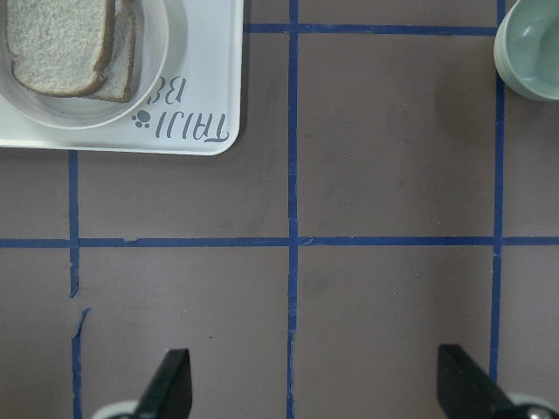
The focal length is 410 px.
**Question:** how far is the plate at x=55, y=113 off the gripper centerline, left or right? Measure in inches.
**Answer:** 10.3 in to the left

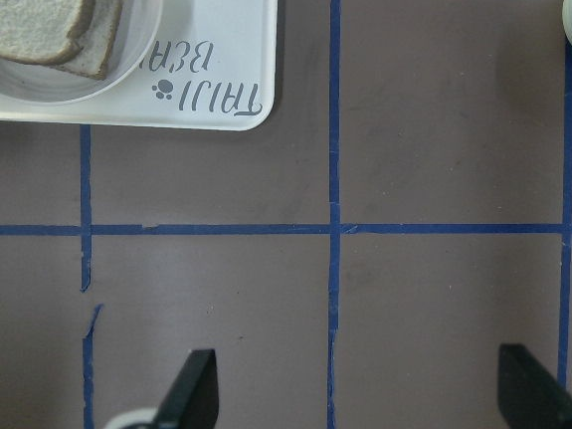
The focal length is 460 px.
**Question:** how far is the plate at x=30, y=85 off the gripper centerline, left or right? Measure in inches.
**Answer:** 11.6 in to the left

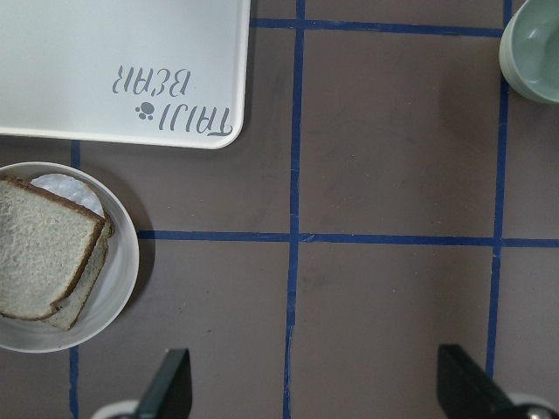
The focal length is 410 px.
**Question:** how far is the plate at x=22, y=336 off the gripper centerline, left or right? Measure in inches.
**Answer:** 11.9 in to the left

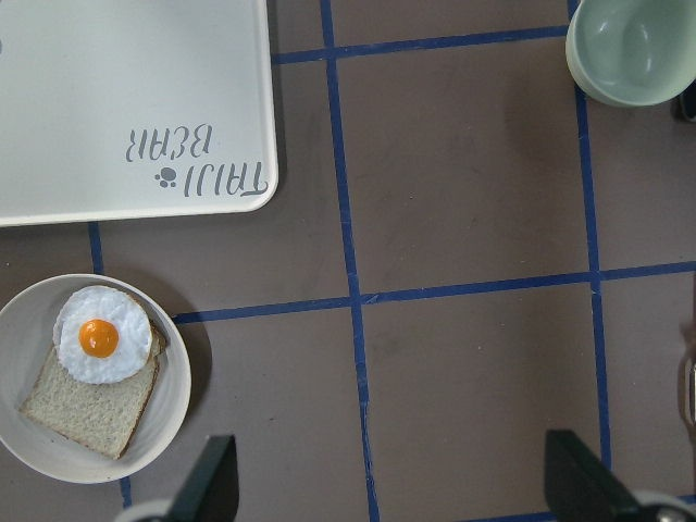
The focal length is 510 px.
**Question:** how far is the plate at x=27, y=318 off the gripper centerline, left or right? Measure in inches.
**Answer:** 12.6 in to the left

